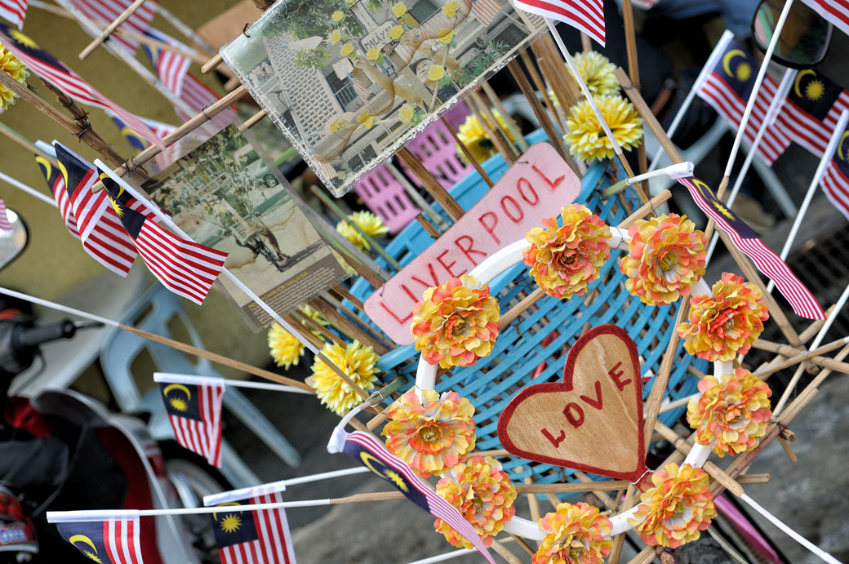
Question: Is the plastic chair at pixel (x=178, y=363) nearer to the point the photo was taken from than the pink wooden sign at pixel (x=479, y=234)? Reply YES or NO.
Answer: NO

Question: For the flag pole at pixel (x=234, y=281) and pixel (x=308, y=442), whose distance to the camera is larger?
Answer: Pixel (x=308, y=442)

Question: what depth is the laminated vintage photograph at pixel (x=246, y=224) at
Round it.
Answer: Approx. 1.07 meters

